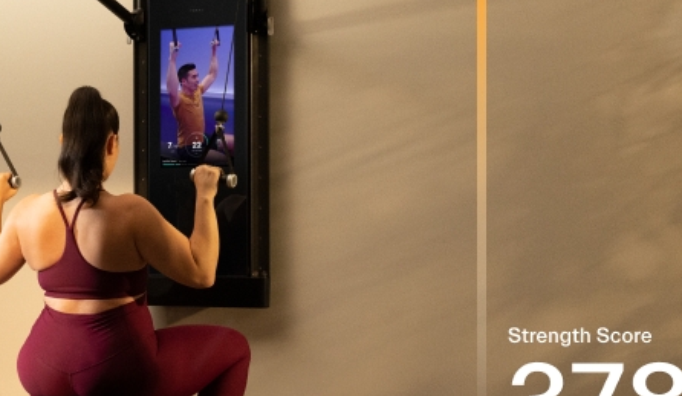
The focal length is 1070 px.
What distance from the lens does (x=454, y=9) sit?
4091 millimetres

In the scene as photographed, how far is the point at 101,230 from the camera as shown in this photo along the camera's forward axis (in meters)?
2.96

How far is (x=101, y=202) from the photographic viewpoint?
2.99 m

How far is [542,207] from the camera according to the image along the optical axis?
4025mm

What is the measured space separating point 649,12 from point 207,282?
1927 mm

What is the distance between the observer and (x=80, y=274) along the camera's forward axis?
2988 millimetres

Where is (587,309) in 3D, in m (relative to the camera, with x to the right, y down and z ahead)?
(0.90, 0.41, 4.00)

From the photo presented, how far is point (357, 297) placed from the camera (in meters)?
4.17

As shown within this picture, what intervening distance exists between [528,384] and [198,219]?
156 centimetres

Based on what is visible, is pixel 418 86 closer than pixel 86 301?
No

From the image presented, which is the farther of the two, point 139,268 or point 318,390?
point 318,390

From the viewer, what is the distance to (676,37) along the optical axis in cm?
393

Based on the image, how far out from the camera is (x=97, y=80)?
4.39 m

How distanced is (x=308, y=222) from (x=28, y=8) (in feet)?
4.96

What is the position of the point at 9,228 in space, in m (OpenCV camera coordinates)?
(-0.97, 0.09, 3.10)

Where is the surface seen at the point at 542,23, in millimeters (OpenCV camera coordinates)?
(740, -645, 4029)

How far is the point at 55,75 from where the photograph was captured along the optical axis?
174 inches

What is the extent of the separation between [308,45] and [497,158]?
0.86 m

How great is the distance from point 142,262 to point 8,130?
1.71m

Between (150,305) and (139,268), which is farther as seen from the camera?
(150,305)

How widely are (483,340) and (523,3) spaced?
1262 mm
